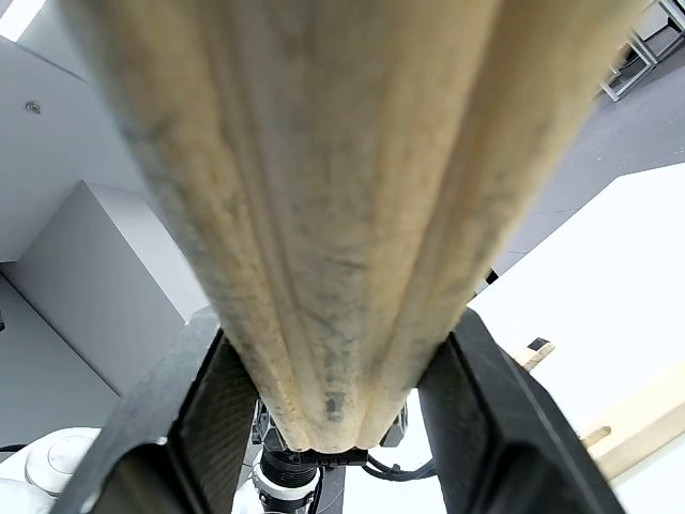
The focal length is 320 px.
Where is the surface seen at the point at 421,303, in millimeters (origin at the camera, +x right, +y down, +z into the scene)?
(14, 5, 57)

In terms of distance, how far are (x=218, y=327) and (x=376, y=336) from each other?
34mm

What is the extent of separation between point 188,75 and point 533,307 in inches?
22.21

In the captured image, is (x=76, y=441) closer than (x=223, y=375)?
No

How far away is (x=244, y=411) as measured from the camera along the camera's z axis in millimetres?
75

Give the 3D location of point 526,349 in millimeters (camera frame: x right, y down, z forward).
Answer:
(239, 93, 417)

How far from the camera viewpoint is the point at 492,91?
3.9 cm

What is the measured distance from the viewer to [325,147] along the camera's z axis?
3.8 cm

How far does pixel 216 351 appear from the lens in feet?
0.21

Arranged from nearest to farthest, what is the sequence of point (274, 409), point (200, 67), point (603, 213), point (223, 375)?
point (200, 67), point (223, 375), point (274, 409), point (603, 213)

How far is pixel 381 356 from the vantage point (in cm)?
6.7

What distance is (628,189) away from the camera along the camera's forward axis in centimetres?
55.5

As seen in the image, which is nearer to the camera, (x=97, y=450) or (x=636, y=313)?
(x=97, y=450)

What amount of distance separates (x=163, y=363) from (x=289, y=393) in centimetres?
3.0

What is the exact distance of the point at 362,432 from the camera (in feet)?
0.35

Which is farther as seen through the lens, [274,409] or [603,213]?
[603,213]

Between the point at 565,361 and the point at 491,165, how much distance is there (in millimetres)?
416

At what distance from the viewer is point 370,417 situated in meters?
0.10

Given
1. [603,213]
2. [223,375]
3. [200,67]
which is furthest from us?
[603,213]

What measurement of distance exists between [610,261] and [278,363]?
1.779 ft

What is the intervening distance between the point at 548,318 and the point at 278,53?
518mm

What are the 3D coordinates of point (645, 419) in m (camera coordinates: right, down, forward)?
(0.223, 0.103, 0.233)

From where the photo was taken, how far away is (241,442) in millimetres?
73
